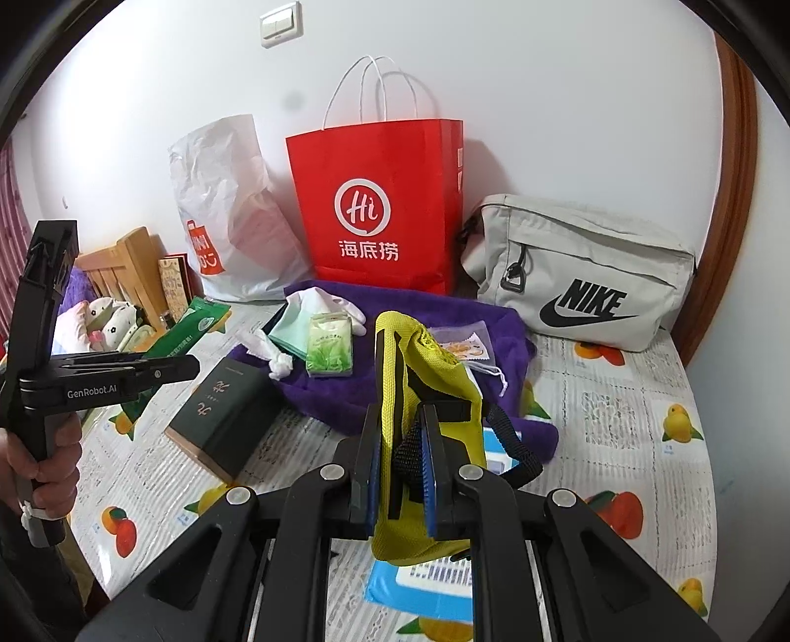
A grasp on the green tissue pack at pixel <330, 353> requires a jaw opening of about 5.4 centimetres.
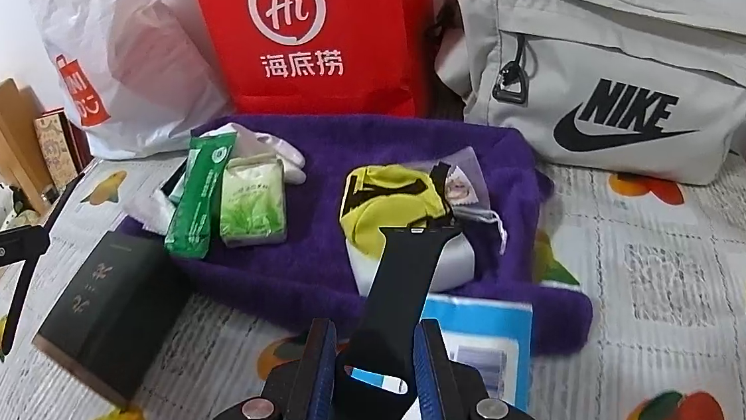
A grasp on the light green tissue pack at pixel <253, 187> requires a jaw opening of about 5.5 centimetres.
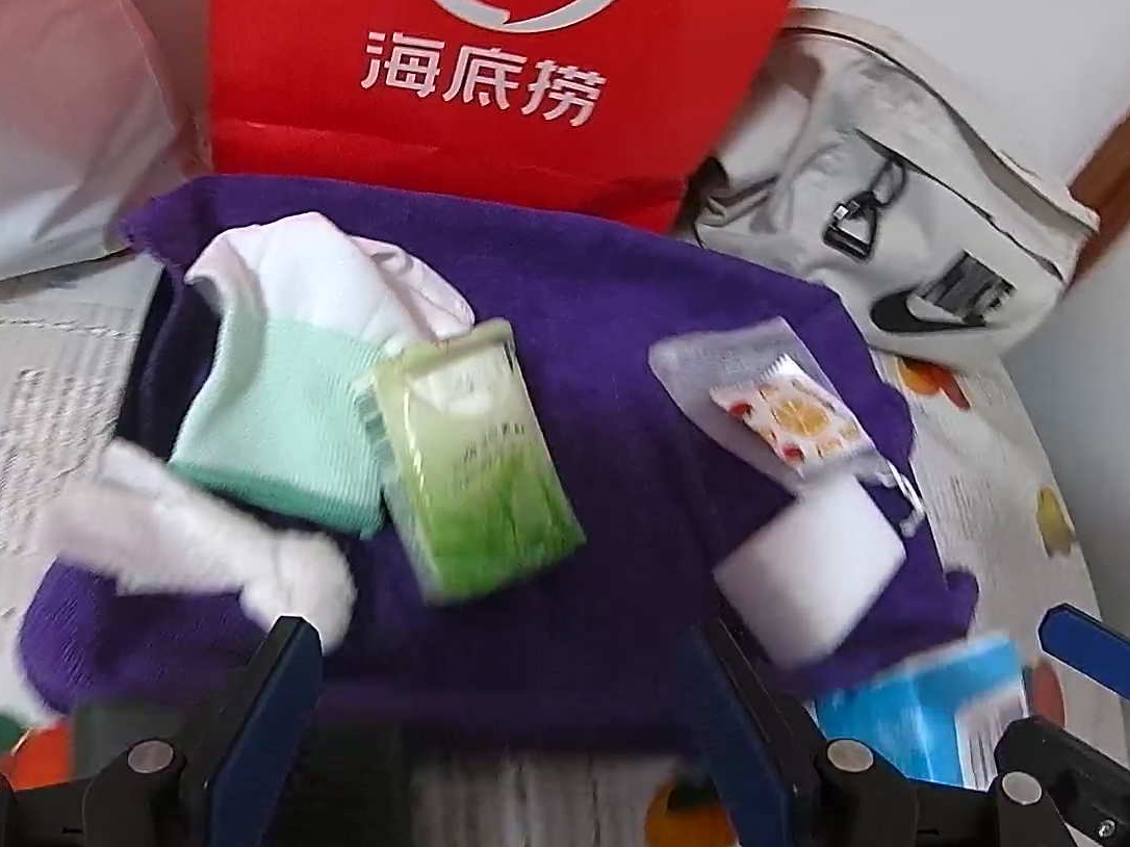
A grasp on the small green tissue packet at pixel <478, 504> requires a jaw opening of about 5.4 centimetres.
